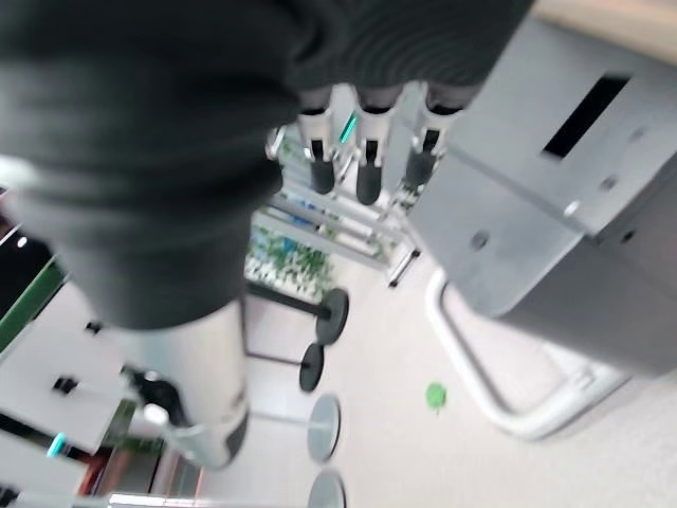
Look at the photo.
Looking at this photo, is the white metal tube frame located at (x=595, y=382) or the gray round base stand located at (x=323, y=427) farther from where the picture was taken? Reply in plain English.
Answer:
Between the white metal tube frame located at (x=595, y=382) and the gray round base stand located at (x=323, y=427), the greater distance from the camera belongs to the gray round base stand.
